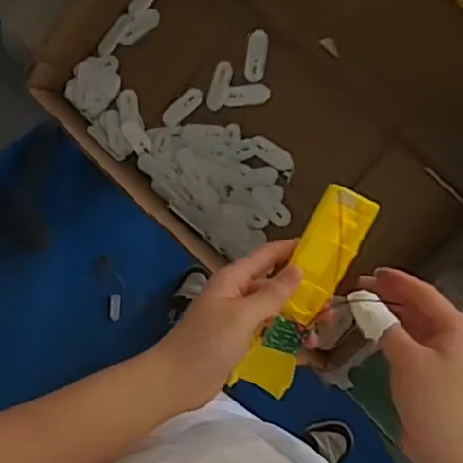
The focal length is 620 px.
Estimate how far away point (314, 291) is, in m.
0.440
